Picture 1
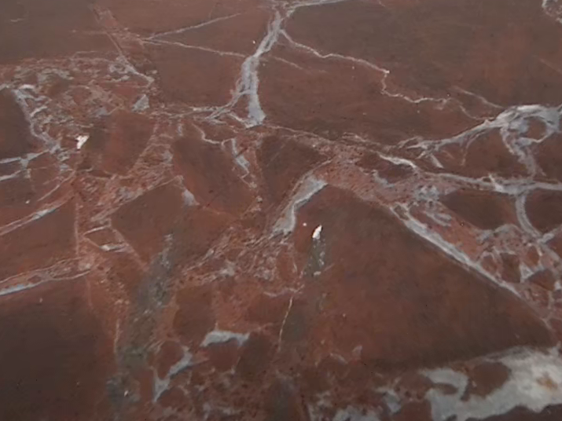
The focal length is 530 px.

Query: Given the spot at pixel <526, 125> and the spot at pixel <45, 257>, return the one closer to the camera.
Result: The spot at pixel <45, 257>.
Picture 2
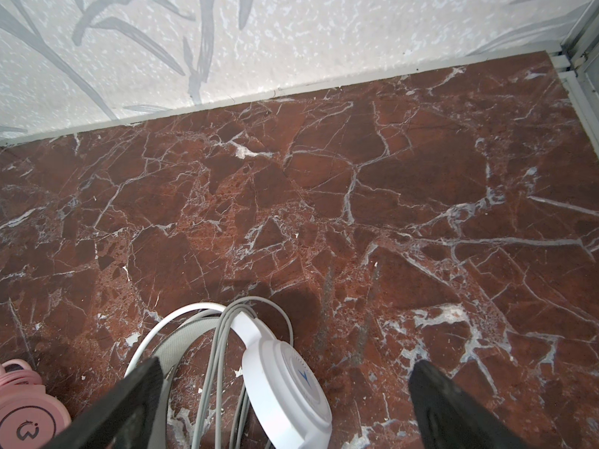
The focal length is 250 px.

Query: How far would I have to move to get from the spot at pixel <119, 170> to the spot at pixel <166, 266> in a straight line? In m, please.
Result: Roughly 0.221 m.
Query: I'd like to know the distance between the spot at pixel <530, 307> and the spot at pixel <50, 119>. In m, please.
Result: Roughly 0.880 m.
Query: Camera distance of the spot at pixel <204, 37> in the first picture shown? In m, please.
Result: Roughly 0.256 m.
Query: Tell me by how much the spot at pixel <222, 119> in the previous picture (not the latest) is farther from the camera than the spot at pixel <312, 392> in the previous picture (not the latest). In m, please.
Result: Roughly 0.057 m.
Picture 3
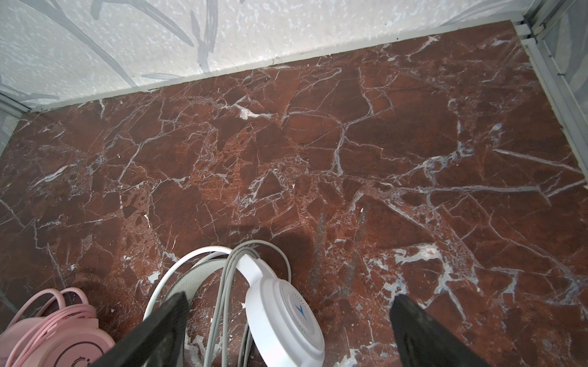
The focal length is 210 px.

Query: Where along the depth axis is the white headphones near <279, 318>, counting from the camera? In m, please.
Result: Roughly 0.177 m.
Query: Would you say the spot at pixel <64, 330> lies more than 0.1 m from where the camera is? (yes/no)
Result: Yes.
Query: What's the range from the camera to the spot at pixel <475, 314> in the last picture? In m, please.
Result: Roughly 0.221 m.
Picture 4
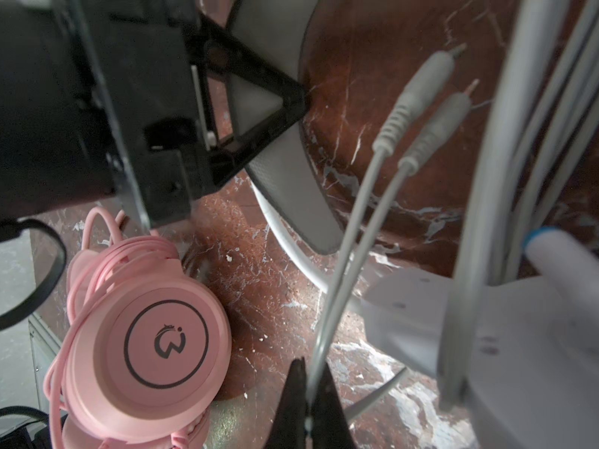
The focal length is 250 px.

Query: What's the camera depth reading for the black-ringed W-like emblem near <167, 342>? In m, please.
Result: Roughly 0.171 m.
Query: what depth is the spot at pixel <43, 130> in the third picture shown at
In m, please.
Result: Roughly 0.522 m.
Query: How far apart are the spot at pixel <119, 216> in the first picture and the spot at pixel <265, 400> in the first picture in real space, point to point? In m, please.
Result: Roughly 0.083 m.
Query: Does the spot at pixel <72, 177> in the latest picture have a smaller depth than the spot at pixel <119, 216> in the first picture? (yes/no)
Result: Yes.
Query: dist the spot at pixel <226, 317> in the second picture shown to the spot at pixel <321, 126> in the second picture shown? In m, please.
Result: Roughly 0.290 m.
